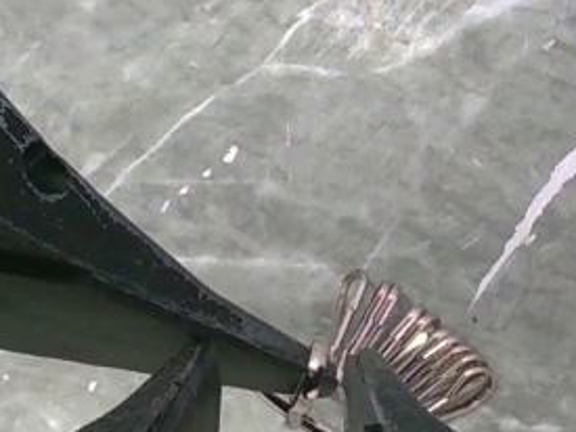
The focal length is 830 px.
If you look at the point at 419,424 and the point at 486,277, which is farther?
the point at 486,277

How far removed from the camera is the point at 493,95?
0.891 feet

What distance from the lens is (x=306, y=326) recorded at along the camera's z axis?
277 mm

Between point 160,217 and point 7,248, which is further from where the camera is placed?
point 160,217

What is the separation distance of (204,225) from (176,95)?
0.052 metres

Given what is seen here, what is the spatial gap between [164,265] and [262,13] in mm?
186

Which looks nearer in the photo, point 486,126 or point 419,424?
point 419,424

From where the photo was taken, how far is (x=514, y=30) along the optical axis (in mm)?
273

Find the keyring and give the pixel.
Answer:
(422, 353)

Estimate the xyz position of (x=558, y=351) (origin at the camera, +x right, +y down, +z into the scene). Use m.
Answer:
(0.083, 0.041, 0.248)

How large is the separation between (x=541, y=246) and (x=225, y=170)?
0.113 m

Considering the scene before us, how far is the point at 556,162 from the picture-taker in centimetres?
26.0

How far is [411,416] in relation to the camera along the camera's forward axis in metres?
0.103

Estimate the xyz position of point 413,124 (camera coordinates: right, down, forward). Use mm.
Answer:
(42, -30, 279)

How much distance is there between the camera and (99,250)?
13.0 cm

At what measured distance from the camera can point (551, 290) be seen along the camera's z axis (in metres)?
0.253

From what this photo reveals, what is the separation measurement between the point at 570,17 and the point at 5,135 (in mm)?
208

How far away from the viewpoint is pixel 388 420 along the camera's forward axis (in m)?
0.101
